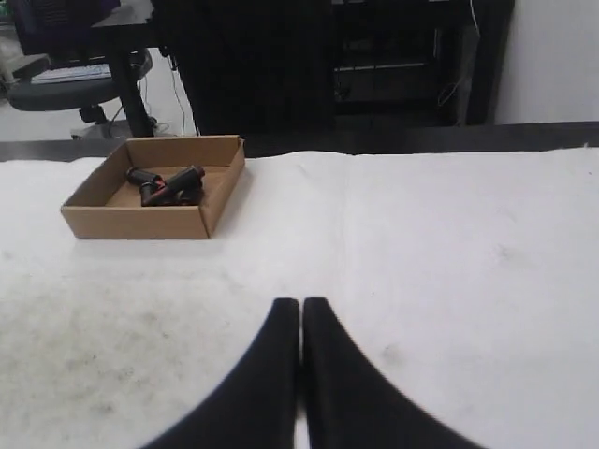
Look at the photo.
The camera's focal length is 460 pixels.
Query: I need to know: is the surface at [228, 281] over 70 centimetres from the camera? Reply YES or NO.
Result: NO
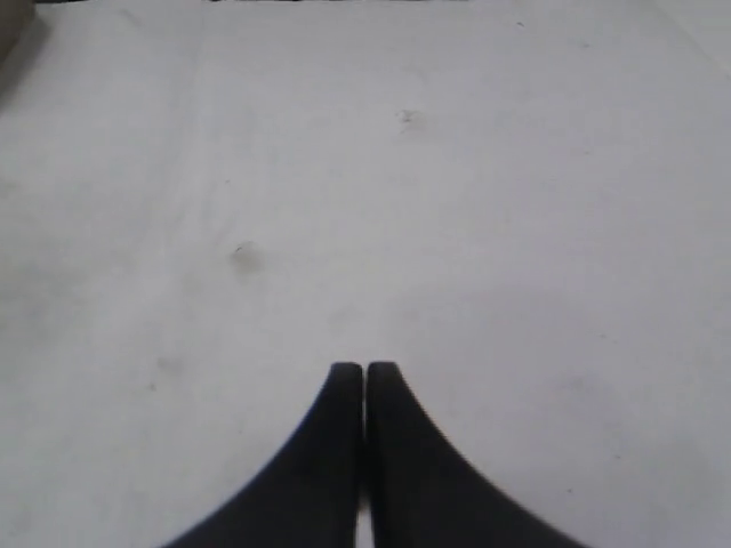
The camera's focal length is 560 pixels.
Query: I need to know: is the surface at [423, 38] over 98 centimetres from the camera? Reply YES or NO.
Result: NO
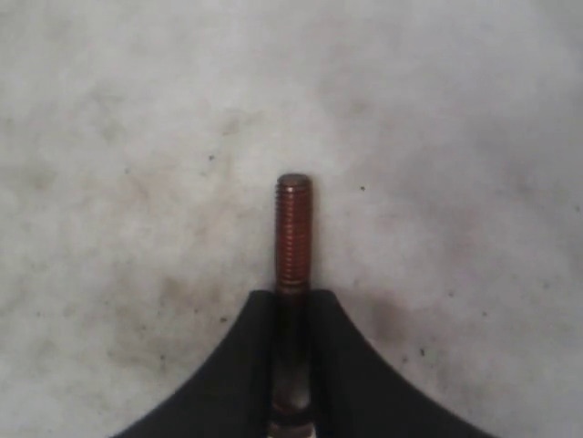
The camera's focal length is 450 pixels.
Query: I need to know: is the surface at [245, 334] over 4 centimetres from the camera? Reply YES or NO.
Result: YES
